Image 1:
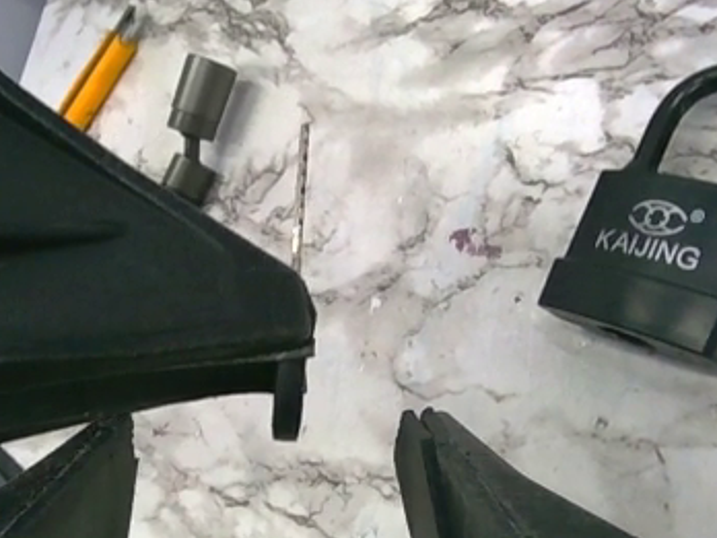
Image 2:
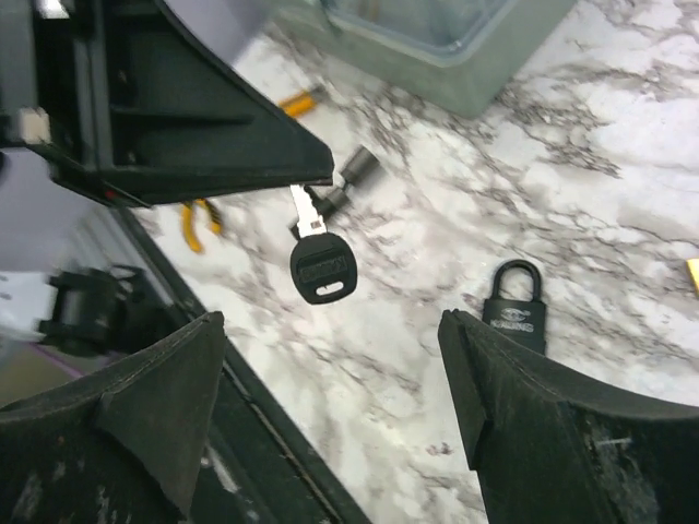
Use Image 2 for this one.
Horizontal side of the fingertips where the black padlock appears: right
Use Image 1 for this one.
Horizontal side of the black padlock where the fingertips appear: left
